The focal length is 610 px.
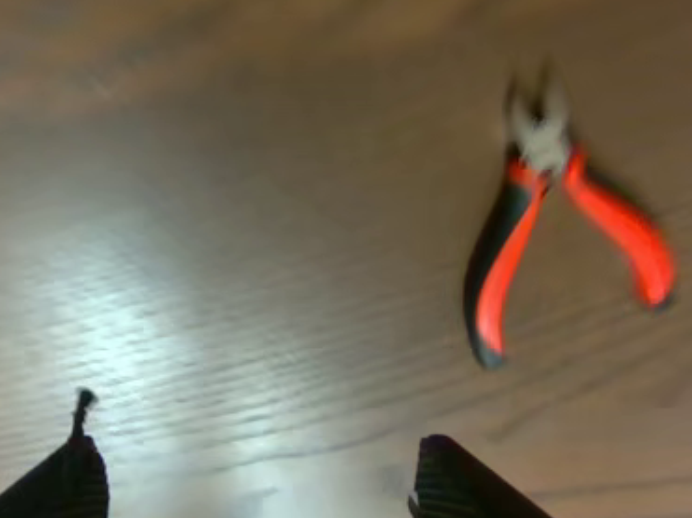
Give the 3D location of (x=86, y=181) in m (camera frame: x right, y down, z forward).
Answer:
(-0.090, -0.027, 0.200)

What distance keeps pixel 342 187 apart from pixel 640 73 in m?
0.11

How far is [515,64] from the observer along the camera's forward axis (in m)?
0.21

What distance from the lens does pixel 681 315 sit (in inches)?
10.67

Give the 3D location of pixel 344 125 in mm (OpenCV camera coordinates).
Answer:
(-1, -46, 211)

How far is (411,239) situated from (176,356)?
102mm

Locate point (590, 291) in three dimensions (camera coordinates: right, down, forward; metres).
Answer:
(0.096, 0.013, 0.257)

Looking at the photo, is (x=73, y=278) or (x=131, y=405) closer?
(x=73, y=278)

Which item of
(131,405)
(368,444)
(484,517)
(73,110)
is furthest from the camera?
(368,444)

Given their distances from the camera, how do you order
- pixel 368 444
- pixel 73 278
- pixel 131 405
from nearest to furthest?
pixel 73 278 < pixel 131 405 < pixel 368 444

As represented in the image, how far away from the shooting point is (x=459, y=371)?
0.26 metres

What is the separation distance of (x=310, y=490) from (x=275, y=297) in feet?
0.33

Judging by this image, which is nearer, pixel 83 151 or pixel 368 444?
pixel 83 151

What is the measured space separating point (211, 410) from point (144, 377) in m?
0.03

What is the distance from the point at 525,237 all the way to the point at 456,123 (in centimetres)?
4.8

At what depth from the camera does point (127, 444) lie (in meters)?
0.25

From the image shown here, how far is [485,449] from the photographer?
28.3cm

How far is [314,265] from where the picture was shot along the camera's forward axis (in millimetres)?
230

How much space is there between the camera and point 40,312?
216 mm

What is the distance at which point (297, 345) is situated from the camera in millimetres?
242

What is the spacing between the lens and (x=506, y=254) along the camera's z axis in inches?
9.07

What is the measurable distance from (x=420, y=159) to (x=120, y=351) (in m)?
0.14

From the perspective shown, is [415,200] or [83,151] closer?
[83,151]
